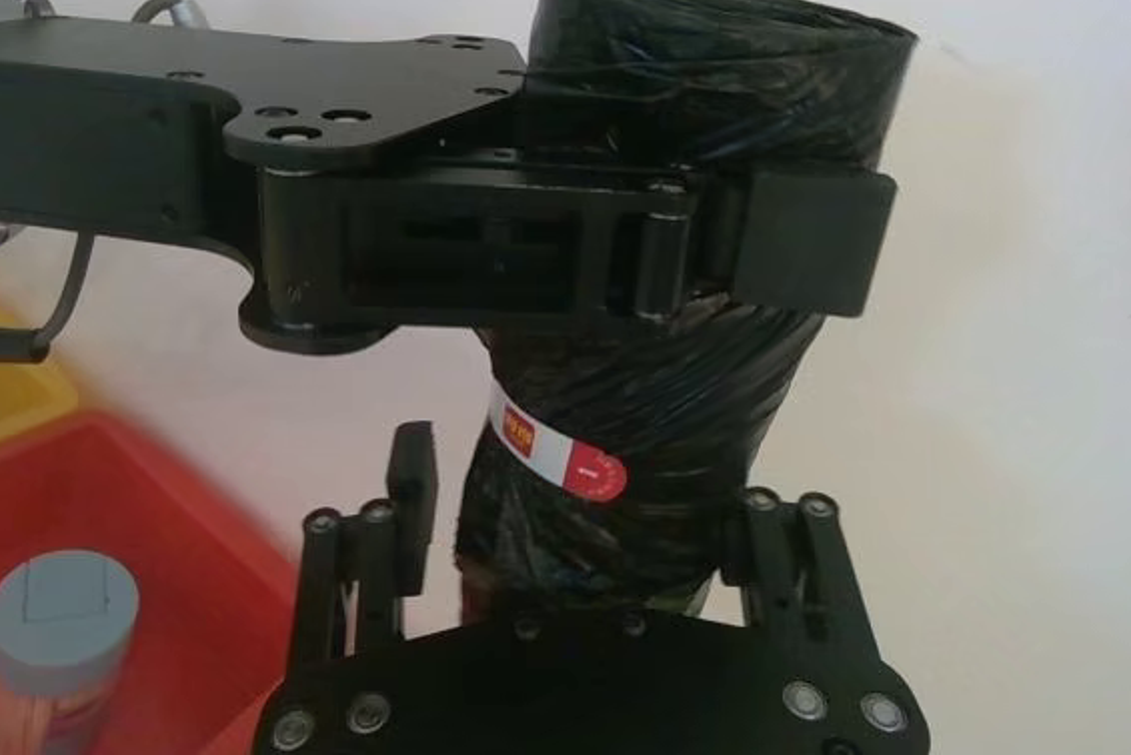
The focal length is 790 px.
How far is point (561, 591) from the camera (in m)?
0.137
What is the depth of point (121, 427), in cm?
37.3
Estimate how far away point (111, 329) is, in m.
0.403
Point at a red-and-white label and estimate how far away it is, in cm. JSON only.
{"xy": [557, 447], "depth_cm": 13.6}
